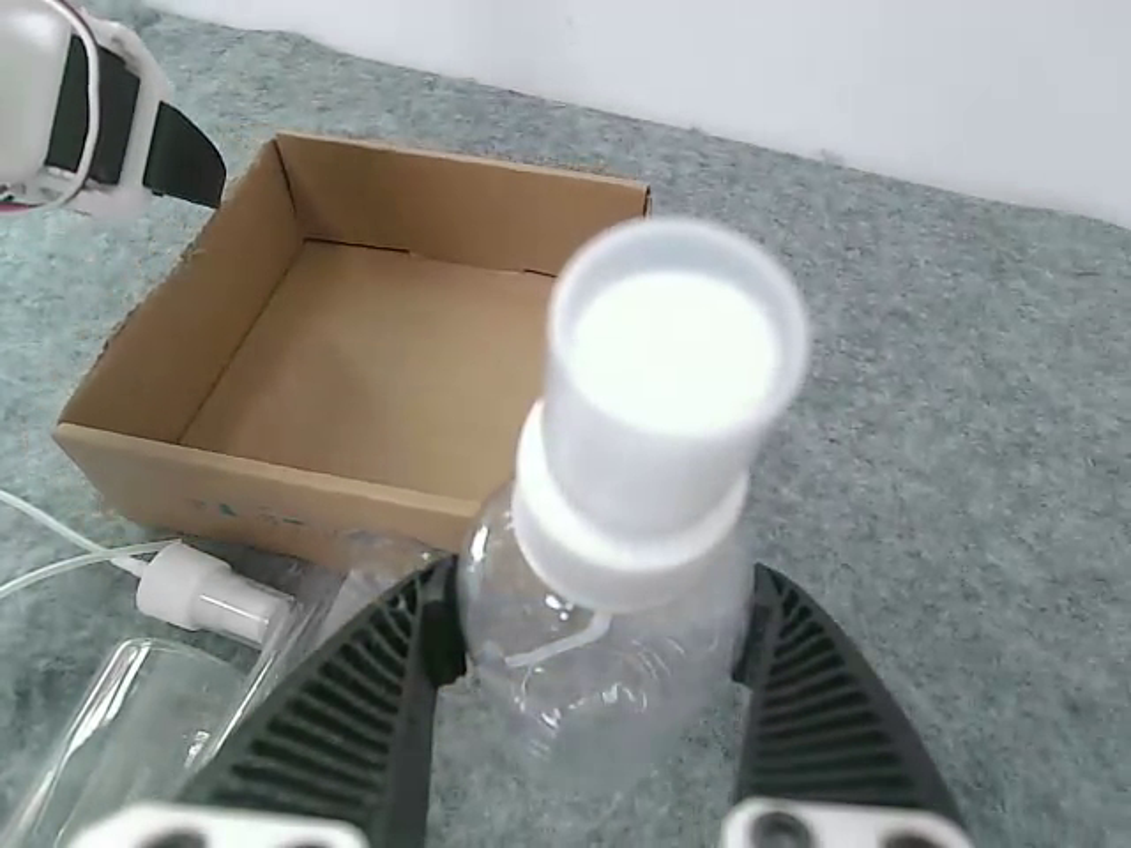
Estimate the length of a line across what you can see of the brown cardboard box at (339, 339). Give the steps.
Actual size ≈ 15.3 cm
Edges: (237, 539), (435, 154)
Size in pixels = √((435 − 237)² + (539 − 154)²) = 433 px
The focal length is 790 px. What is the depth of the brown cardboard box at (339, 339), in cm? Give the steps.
Distance from the camera = focal length × actual size ÷ size in pixels = 790 × 15.3 ÷ 433 = 27.9 cm
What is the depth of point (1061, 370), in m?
0.303
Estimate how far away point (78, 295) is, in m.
0.321
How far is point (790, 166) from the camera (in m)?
0.366
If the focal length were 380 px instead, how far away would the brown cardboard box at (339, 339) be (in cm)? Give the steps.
Distance from the camera = focal length × actual size ÷ size in pixels = 380 × 15.3 ÷ 433 = 13.4 cm
